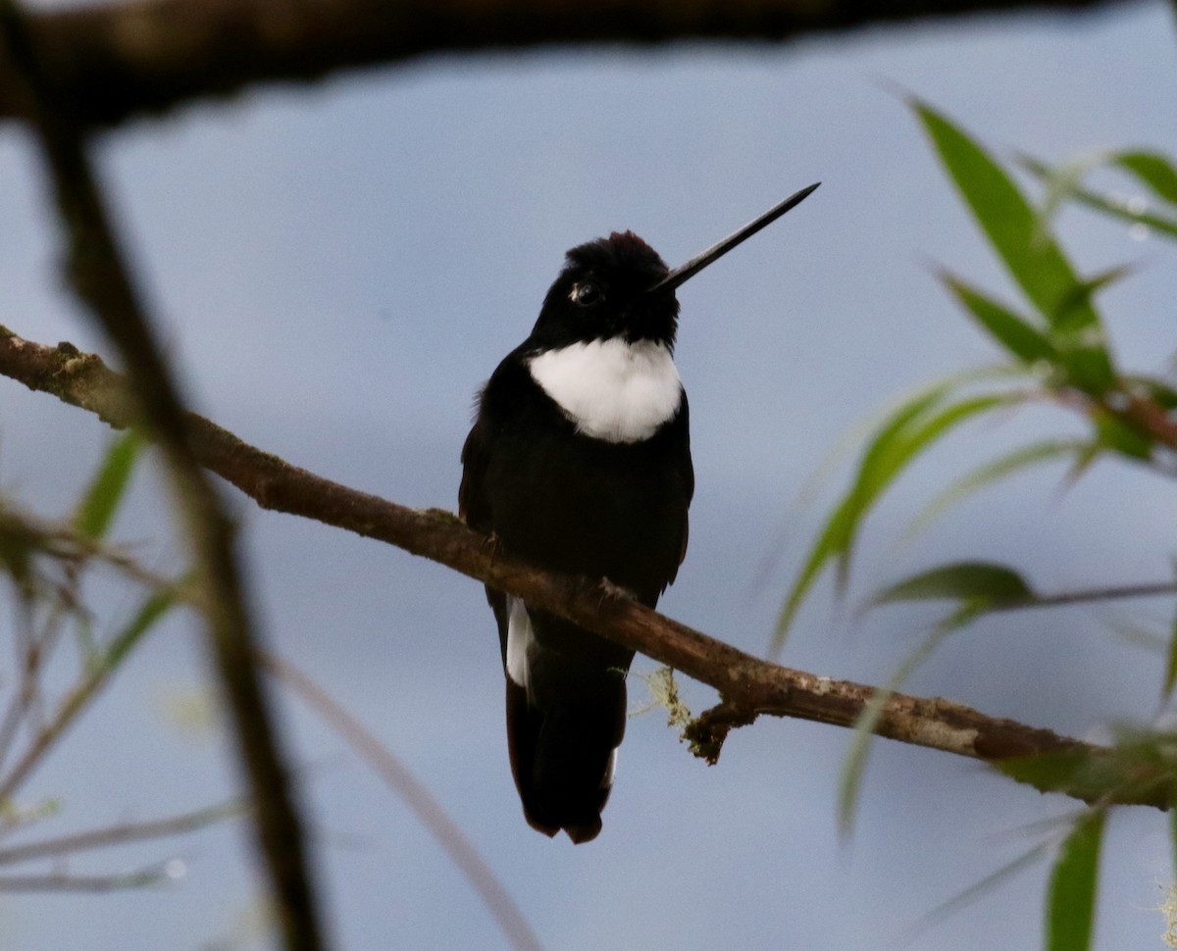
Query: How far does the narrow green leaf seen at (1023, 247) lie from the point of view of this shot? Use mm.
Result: 385 millimeters.
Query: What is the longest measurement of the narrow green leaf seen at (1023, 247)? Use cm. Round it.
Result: 6 centimeters.
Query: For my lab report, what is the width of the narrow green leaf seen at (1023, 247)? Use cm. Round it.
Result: 1 centimeter.
